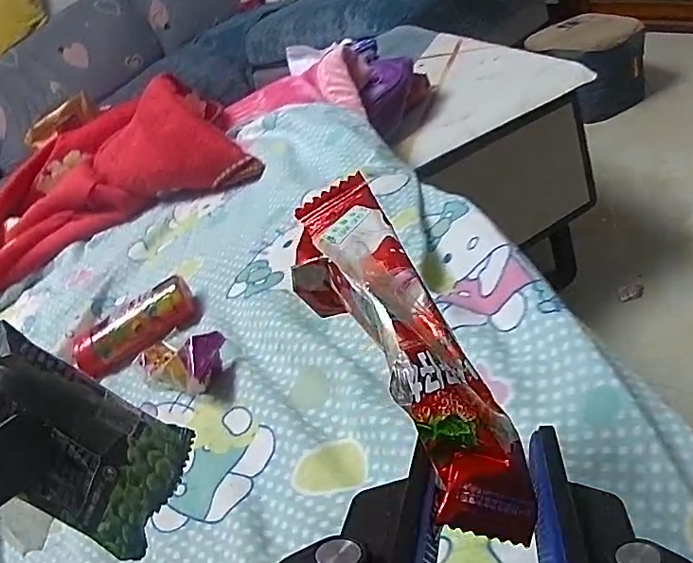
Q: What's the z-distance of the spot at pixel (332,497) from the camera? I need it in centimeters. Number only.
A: 22.6
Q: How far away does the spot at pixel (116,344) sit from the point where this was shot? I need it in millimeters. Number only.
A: 372
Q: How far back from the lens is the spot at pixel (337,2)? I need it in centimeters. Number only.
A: 180.2
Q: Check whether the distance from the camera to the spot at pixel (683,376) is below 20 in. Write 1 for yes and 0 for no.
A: 0
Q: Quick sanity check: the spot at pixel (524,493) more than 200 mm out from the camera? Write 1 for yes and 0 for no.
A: 0
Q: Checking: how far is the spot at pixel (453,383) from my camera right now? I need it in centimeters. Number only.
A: 11.0
